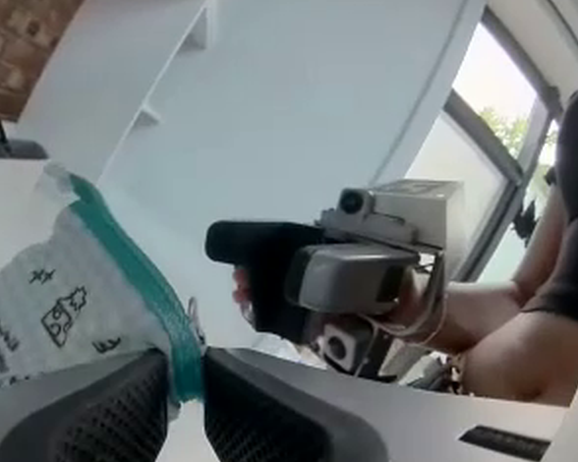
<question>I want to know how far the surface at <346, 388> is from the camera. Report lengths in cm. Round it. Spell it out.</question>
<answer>Nine centimetres</answer>
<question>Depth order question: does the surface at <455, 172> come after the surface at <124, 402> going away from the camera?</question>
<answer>Yes</answer>
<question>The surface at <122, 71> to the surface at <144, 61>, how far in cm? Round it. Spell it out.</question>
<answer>Five centimetres</answer>
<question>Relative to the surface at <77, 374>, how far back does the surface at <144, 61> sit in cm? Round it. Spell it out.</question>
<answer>Thirty-nine centimetres</answer>
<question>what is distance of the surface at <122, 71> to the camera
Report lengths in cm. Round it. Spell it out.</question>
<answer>Forty-five centimetres</answer>
